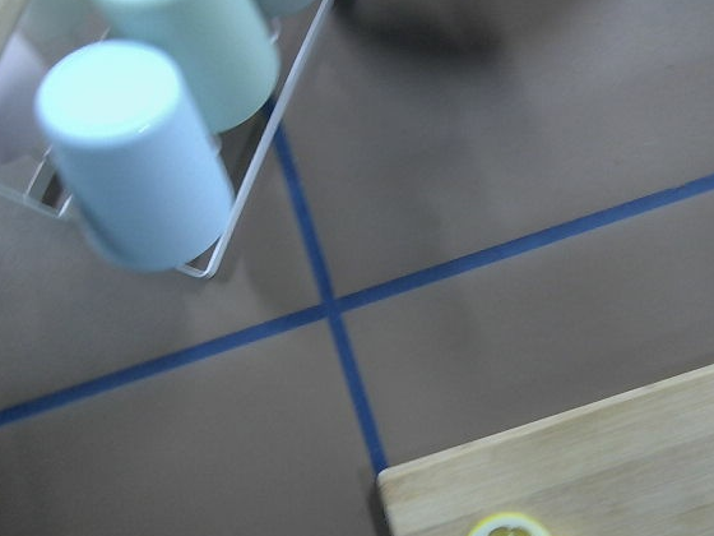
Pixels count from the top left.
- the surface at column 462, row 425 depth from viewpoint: 37.7 cm
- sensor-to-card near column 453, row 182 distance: Not visible
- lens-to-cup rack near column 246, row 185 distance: 40.5 cm
